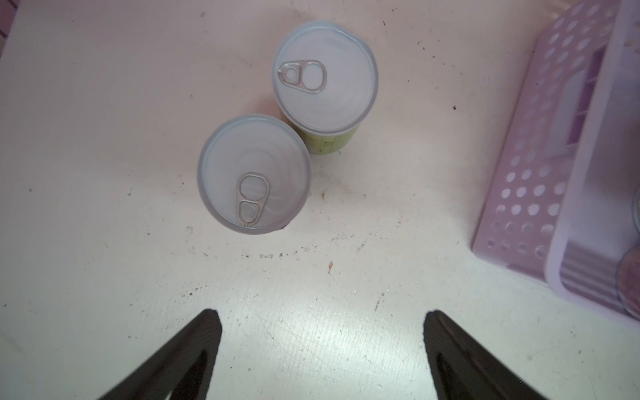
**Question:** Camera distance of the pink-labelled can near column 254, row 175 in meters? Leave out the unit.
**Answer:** 0.149

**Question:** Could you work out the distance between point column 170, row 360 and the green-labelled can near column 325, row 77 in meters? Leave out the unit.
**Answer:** 0.160

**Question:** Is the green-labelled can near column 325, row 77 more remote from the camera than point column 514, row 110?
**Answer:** No

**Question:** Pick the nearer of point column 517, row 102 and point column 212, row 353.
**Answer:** point column 212, row 353

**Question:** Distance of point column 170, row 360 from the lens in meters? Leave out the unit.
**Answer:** 0.071

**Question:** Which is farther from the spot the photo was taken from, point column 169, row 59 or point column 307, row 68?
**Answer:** point column 169, row 59

